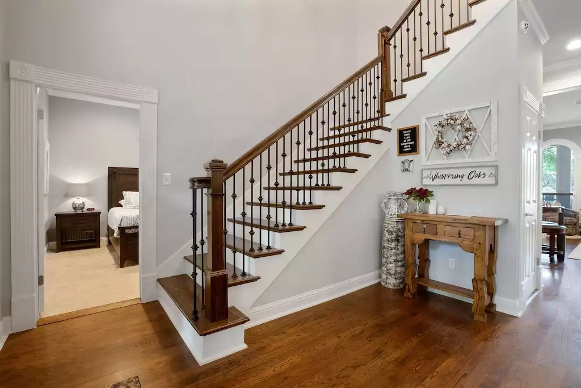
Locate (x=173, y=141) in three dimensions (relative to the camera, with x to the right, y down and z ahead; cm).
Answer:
(-127, -57, 304)

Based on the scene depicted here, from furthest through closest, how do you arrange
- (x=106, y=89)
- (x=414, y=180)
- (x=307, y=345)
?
1. (x=414, y=180)
2. (x=106, y=89)
3. (x=307, y=345)

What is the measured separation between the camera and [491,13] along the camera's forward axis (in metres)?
2.70

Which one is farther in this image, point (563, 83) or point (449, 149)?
point (563, 83)

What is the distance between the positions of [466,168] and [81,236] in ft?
21.0

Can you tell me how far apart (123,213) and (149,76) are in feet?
8.23

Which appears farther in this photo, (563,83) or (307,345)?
(563,83)

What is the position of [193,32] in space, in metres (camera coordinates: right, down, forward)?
(-1.09, -1.81, 3.14)

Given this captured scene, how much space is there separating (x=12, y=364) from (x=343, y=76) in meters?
4.92

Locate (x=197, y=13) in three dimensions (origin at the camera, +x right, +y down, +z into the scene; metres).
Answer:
(-1.05, -2.03, 3.16)

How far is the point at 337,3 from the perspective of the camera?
14.8 feet

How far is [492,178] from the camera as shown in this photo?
8.73 feet

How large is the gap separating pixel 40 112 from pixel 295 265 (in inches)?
105

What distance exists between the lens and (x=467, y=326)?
2.35 m

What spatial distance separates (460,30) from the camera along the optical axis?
2.90 m

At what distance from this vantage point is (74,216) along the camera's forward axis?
209 inches

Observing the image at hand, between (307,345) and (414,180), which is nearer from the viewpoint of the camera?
(307,345)

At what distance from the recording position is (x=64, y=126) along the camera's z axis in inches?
227

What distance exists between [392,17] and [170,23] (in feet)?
12.4

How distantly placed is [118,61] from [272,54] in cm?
187

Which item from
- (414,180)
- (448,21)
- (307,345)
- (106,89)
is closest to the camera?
(307,345)

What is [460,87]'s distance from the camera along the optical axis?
2.88 meters

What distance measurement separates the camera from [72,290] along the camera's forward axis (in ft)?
10.3
